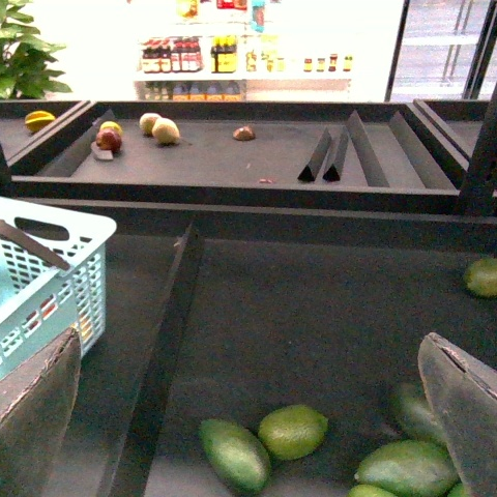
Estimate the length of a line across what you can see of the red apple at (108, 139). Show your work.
True size ≈ 8.0 cm
Edge pixels: (96, 136), (121, 143)
Size in pixels = √((121 - 96)² + (143 - 136)²) = 26 px
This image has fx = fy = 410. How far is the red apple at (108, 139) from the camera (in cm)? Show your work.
Depth = focal length · true size / size in pixels = 410 · 8.0 / 26 = 126.2 cm
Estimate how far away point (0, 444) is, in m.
0.068
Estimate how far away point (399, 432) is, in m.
0.500
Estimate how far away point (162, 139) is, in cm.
136.1
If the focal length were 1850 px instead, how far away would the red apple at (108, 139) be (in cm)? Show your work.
Depth = focal length · true size / size in pixels = 1850 · 8.0 / 26 = 569.2 cm
